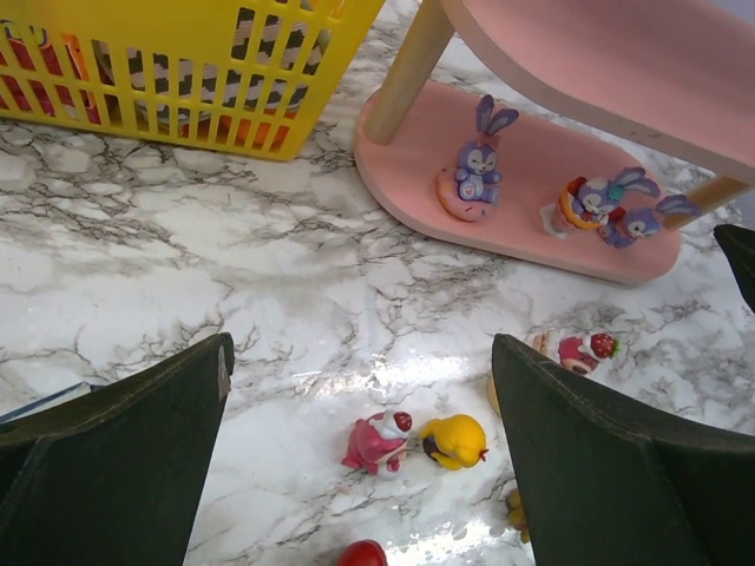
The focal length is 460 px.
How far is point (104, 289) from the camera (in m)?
0.324
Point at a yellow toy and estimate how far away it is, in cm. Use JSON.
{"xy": [454, 441], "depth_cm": 32.2}
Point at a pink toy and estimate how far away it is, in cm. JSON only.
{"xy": [379, 436], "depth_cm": 30.0}
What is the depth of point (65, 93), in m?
0.313
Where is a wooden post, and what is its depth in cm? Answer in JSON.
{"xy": [431, 32], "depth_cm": 31.6}
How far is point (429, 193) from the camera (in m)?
0.421
